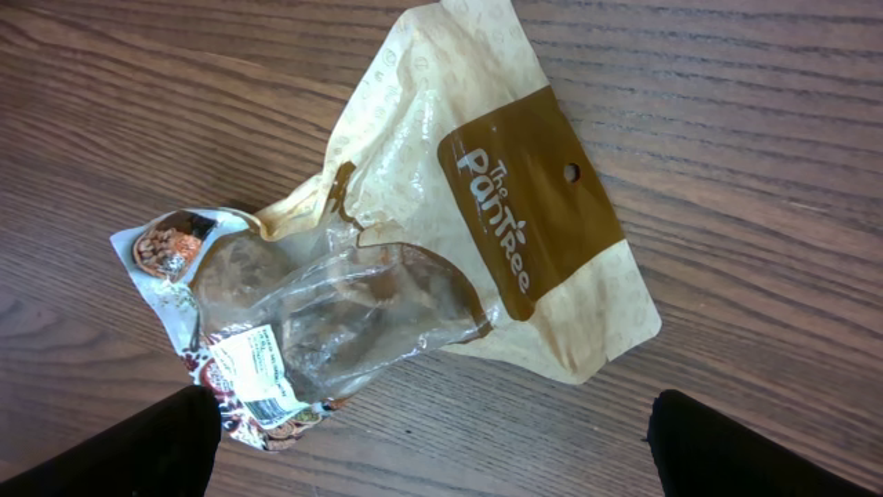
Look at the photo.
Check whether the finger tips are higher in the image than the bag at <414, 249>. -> No.
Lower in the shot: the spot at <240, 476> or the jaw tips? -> In the shot, the spot at <240, 476> appears lower than the jaw tips.
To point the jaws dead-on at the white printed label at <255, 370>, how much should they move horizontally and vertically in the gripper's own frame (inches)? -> It's 3.1 in to the left and 2.3 in down in the gripper's frame.
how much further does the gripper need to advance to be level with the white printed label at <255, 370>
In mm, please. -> 83 mm or so.
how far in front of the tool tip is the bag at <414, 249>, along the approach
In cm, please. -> About 8.2 cm along the axis.
